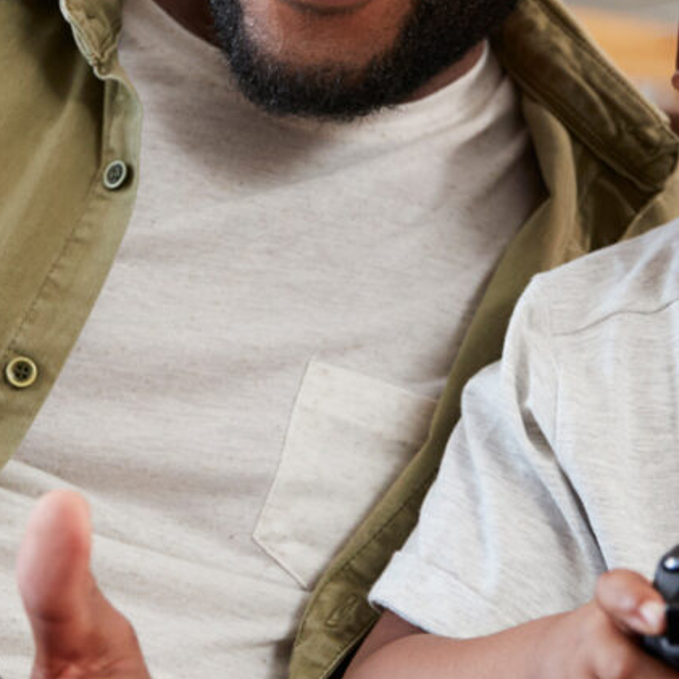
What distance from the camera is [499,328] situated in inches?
52.4

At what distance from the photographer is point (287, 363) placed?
1.31 m

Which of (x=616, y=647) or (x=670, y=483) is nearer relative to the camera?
(x=616, y=647)

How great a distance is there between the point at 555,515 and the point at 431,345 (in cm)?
20

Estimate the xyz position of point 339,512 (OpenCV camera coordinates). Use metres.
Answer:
(0.00, 0.11, 1.29)

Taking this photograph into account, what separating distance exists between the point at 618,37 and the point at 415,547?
218 centimetres

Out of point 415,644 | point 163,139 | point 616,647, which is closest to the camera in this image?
point 616,647

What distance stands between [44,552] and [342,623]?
39 centimetres

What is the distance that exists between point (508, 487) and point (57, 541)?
0.37 metres

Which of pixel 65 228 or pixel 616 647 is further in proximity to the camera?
pixel 65 228

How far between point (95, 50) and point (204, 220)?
0.42 ft

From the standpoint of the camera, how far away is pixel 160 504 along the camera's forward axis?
1273 mm

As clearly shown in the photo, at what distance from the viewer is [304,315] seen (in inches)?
52.0

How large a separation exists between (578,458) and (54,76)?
0.44 meters

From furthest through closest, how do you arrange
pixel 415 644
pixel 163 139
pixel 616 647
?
pixel 163 139
pixel 415 644
pixel 616 647

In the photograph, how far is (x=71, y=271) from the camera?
128 centimetres

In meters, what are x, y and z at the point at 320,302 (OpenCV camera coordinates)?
(-0.01, -0.02, 1.33)

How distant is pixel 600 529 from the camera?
115cm

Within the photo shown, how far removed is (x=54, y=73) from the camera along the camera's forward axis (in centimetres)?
134

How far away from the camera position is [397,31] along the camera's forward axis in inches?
52.0

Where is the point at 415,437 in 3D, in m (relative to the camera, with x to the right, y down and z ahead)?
(0.05, 0.06, 1.32)

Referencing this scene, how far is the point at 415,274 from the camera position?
1.36m
